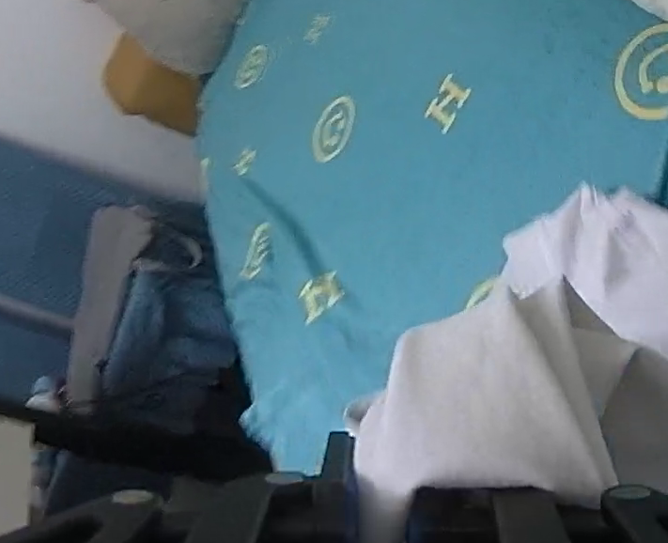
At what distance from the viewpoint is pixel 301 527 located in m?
0.091

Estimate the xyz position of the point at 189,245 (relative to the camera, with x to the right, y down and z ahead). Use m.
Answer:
(-0.270, -0.049, 1.285)

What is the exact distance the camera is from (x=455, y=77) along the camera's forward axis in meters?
0.558

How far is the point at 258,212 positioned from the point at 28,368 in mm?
1072

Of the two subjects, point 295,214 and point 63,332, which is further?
point 63,332

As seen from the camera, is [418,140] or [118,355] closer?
[418,140]

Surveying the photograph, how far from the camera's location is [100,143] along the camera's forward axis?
4.720 feet

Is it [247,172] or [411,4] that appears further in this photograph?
[247,172]

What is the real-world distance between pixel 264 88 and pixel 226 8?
0.869 ft

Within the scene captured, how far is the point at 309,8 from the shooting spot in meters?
0.902

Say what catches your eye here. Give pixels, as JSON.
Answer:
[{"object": "white garment", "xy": [594, 376]}]

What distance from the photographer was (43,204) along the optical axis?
143.1cm

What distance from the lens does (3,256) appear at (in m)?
1.463

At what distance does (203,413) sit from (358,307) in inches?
33.80

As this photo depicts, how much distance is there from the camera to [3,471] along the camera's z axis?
0.847 meters

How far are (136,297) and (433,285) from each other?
31.22 inches

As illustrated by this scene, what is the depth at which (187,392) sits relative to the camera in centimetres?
131.1

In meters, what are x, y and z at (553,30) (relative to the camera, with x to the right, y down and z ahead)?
(0.159, -0.177, 0.472)
